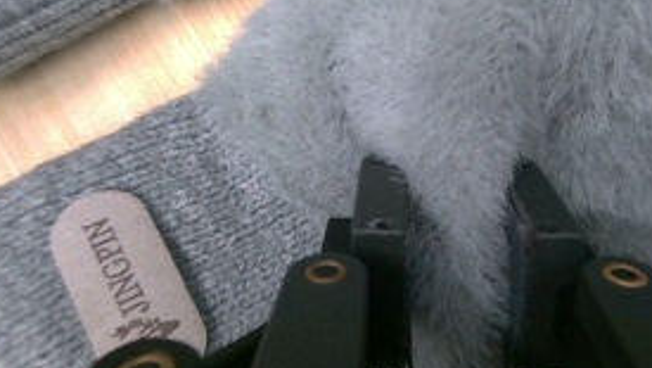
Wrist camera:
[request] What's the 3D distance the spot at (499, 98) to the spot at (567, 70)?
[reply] Around 15 mm
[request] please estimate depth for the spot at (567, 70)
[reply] Around 88 mm
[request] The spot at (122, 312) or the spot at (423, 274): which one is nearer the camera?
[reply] The spot at (423, 274)
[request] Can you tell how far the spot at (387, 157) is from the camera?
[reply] Around 90 mm
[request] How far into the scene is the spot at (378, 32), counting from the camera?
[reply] Around 94 mm
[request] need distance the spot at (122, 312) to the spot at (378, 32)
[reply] Around 72 mm
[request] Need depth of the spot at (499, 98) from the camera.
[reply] Around 86 mm
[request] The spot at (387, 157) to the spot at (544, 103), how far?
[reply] Around 30 mm
